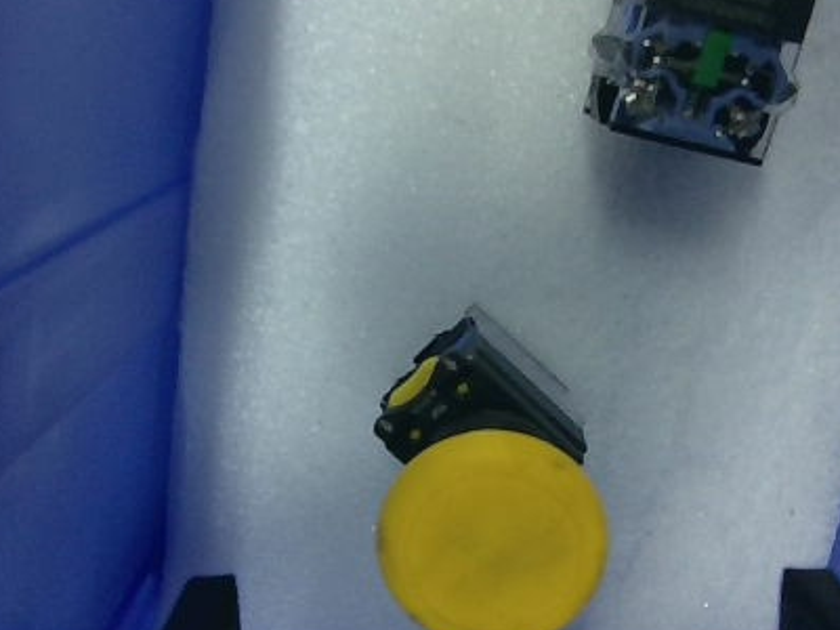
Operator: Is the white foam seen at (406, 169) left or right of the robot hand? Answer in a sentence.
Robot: To line up with the white foam seen at (406, 169), the gripper must shift left.
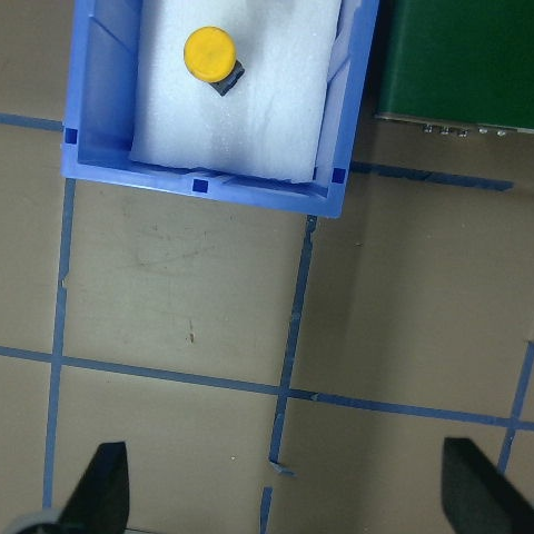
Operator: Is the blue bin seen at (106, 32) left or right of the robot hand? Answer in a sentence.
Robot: To line up with the blue bin seen at (106, 32), the gripper must shift left.
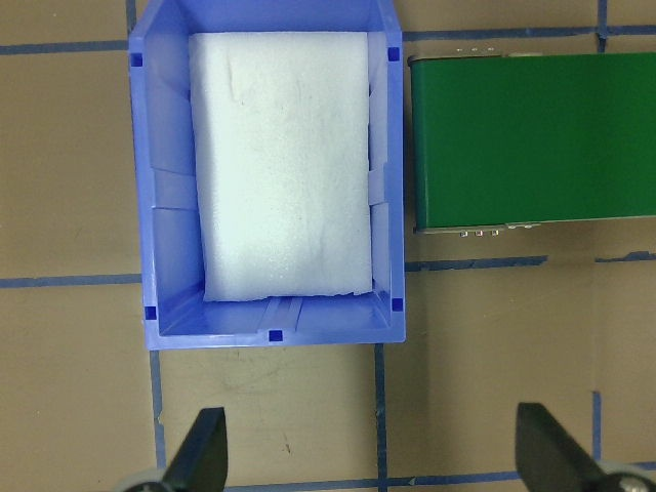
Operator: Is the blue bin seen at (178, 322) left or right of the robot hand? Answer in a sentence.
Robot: To line up with the blue bin seen at (178, 322), the gripper must shift left.
